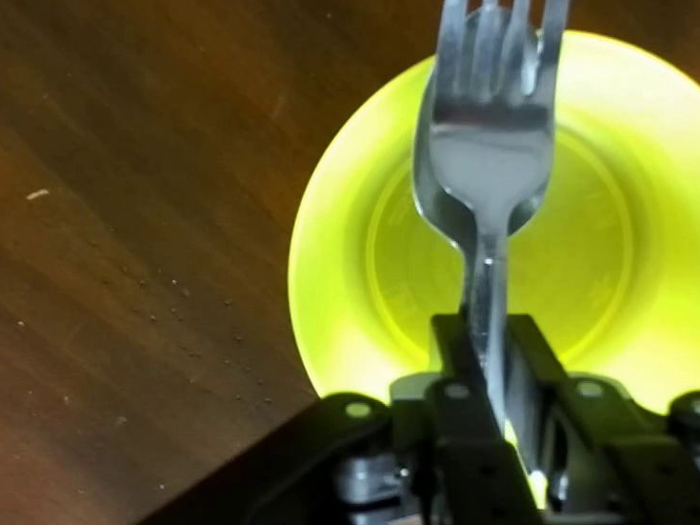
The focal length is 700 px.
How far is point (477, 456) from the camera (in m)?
0.100
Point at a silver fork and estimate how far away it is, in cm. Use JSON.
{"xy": [470, 77], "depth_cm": 15.9}
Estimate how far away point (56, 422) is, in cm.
23.7
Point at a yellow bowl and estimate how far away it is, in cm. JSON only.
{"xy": [644, 249], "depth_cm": 21.5}
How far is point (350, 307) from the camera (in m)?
0.212
